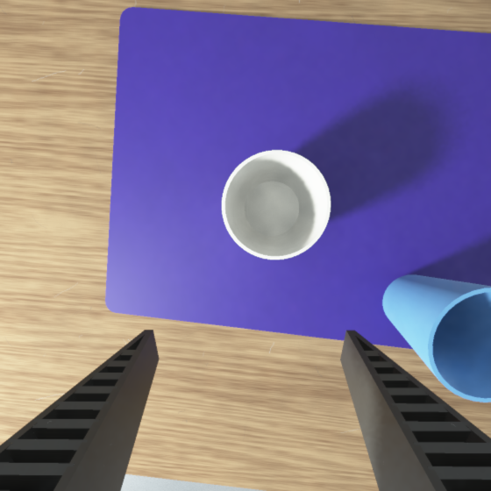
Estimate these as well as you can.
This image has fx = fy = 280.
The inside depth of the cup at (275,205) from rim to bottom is 7.2 centimetres.
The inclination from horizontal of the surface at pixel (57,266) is 0°.
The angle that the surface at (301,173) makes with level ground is 84°.
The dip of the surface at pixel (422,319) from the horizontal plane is 83°.
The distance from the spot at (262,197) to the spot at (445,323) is 21.9 centimetres.
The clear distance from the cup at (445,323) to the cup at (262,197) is 9.5 centimetres.
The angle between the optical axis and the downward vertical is 7°.
